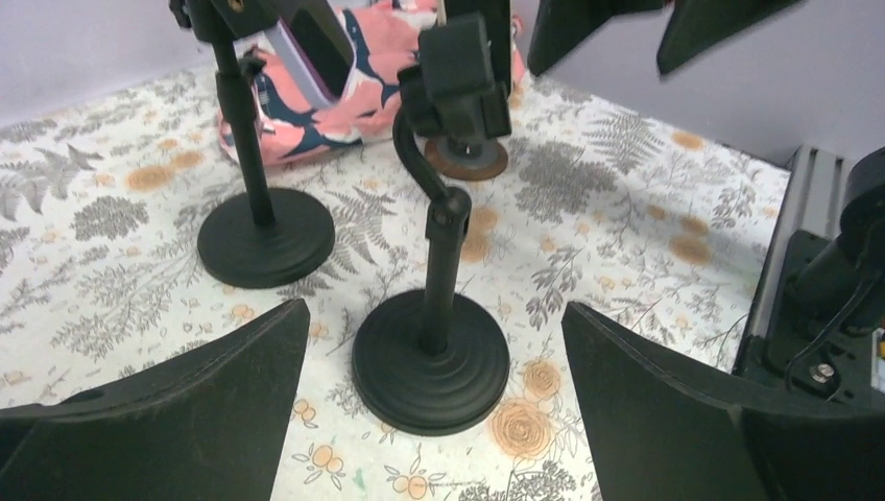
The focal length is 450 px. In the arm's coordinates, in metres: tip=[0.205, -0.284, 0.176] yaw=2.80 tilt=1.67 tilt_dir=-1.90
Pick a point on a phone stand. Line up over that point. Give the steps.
Phone stand: pixel (431, 354)
Where the gripper would land: (414, 486)
Gap right in the picture ≈ 0.007 m
Gap up in the picture ≈ 0.077 m
Picture right, in the arm's axes = (cos(yaw), sin(yaw)) = (cos(2.80), sin(2.80)) = (-0.942, 0.335)
Picture up, in the arm's axes = (-sin(yaw), cos(yaw)) = (-0.335, -0.942)
Move = gap right · picture right + gap up · picture up = 0.007 · (-0.942, 0.335) + 0.077 · (-0.335, -0.942) = (-0.032, -0.070) m
Target = tip + move = (0.205, -0.284) + (-0.032, -0.070) = (0.173, -0.354) m
Distance to move = √((-0.032)² + (-0.070)²) = 0.077 m
Lined up already (within 0.02 m)? 0.077 ≥ 0.02, so no
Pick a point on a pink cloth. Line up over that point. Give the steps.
Pink cloth: pixel (303, 130)
Where the gripper would land: (414, 486)
Gap right in the picture ≈ -0.131 m
Gap up in the picture ≈ 0.313 m
Picture right, in the arm's axes = (cos(yaw), sin(yaw)) = (cos(2.80), sin(2.80)) = (-0.942, 0.335)
Picture up, in the arm's axes = (-sin(yaw), cos(yaw)) = (-0.335, -0.942)
Move = gap right · picture right + gap up · picture up = -0.131 · (-0.942, 0.335) + 0.313 · (-0.335, -0.942) = (0.019, -0.339) m
Target = tip + move = (0.205, -0.284) + (0.019, -0.339) = (0.224, -0.623) m
Distance to move = √(0.019² + (-0.339)²) = 0.340 m
Lined up already (within 0.02 m)? 0.340 ≥ 0.02, so no
